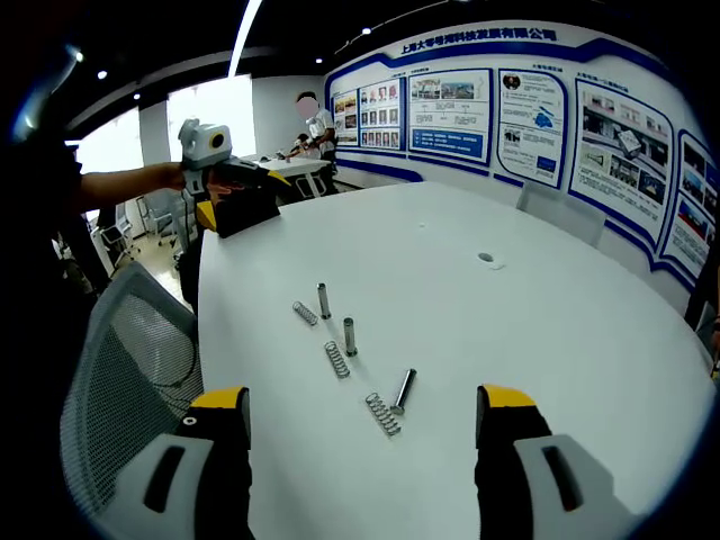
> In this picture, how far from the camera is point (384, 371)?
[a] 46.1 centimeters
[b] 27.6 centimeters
b
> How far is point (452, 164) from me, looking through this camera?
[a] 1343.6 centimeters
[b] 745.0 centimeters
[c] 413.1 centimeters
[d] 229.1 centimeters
d
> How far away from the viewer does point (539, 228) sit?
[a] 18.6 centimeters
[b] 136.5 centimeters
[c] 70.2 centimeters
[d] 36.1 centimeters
c
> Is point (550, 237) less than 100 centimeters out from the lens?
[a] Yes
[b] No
a
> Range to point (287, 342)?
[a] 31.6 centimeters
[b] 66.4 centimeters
a
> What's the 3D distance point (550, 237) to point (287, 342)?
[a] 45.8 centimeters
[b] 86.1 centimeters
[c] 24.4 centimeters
b
